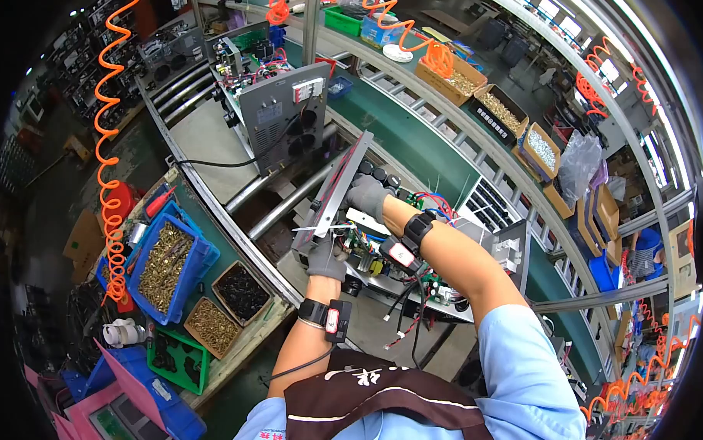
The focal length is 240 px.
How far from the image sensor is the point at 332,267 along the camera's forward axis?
0.406m

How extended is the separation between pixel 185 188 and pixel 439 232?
0.909 m

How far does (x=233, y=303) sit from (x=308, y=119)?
0.647m

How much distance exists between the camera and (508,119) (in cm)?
61.8

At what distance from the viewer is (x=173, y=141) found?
0.850 m

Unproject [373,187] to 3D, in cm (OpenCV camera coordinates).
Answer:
(3.7, -5.7, 40.7)

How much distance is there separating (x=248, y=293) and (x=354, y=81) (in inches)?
44.83

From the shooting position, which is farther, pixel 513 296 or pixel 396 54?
pixel 396 54

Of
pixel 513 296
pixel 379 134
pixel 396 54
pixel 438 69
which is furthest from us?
pixel 379 134

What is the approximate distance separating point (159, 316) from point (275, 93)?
721mm

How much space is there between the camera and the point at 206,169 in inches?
32.83

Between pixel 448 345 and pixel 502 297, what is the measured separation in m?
0.614

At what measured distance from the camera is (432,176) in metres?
1.028

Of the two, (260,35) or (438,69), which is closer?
(438,69)

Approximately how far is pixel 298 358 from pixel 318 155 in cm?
153.1

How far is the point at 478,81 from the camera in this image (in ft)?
2.149

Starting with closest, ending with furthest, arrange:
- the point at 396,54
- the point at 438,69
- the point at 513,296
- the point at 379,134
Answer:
1. the point at 513,296
2. the point at 438,69
3. the point at 396,54
4. the point at 379,134

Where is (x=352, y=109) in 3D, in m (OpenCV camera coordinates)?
(0.005, -0.540, 1.072)

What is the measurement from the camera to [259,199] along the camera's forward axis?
4.743ft

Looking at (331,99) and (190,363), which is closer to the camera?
(190,363)

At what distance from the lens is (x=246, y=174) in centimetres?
85.2

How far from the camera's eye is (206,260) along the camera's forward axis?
0.653m

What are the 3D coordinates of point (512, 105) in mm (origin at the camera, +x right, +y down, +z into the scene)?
(579, -421, 637)
